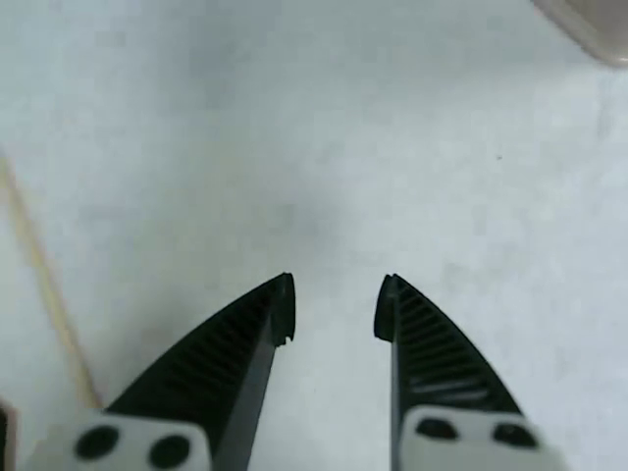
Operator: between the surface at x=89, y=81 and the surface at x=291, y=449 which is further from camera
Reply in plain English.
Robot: My answer is the surface at x=89, y=81.
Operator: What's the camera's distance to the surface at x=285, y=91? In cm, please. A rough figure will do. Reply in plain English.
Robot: I'd say 21 centimetres.
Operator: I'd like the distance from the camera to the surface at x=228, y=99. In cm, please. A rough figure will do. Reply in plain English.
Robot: The depth is 21 centimetres.
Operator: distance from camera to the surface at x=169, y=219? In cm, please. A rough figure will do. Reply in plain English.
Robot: About 20 centimetres from the camera.
